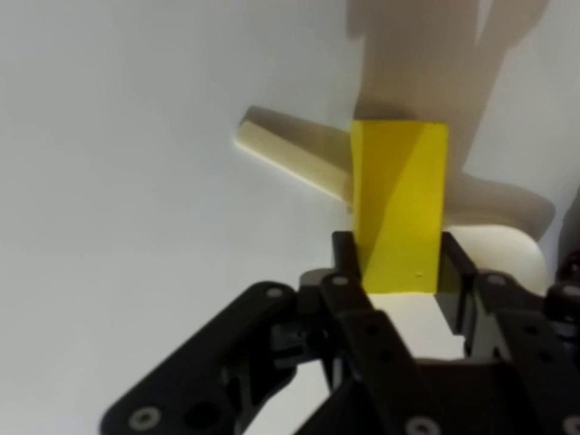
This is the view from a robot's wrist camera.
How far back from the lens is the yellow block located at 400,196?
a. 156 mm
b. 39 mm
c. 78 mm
a. 156 mm
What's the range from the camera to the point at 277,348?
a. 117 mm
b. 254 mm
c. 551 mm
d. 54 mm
a. 117 mm
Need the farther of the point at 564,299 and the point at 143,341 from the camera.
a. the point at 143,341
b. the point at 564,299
a. the point at 143,341
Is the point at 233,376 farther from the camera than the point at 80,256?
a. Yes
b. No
b. No
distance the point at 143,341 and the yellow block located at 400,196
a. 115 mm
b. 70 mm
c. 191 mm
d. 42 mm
a. 115 mm
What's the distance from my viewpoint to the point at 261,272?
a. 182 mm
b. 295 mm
a. 182 mm
